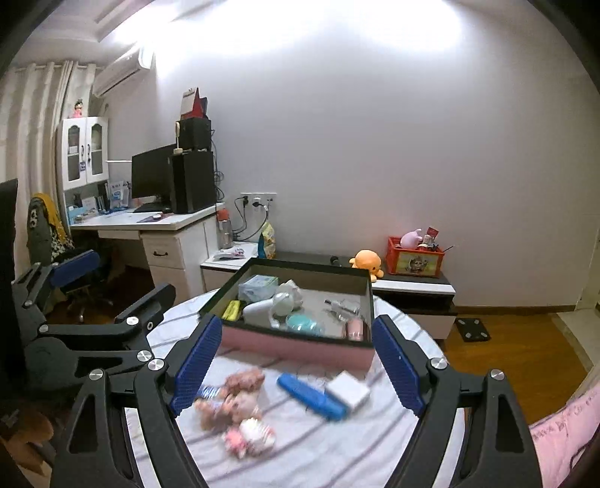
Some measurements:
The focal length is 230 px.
Q: is the spot at (433, 208) closer than 3 meters to the camera
Answer yes or no.
A: Yes.
Q: Less than 2 meters between the lens and the spot at (407, 286)? Answer yes or no.
A: Yes.
Q: How far into the scene is the spot at (192, 268), counting from the camera? No need to be exact.
A: 1.2 meters.
Q: What's the camera depth reading for the spot at (274, 228)? No need to be exact.
A: 1.5 meters.
Q: Please tell me whether the spot at (285, 167) or the spot at (181, 427) is farther from the camera.
A: The spot at (285, 167).
